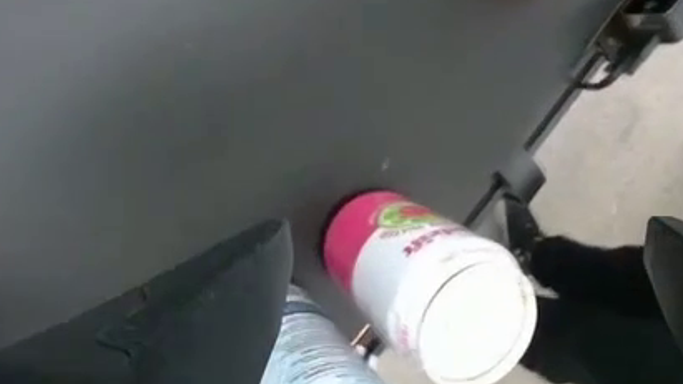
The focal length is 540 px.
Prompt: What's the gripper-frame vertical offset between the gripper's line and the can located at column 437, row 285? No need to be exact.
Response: 0.07 meters down

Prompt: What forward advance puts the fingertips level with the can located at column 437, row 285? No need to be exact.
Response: about 0.09 meters

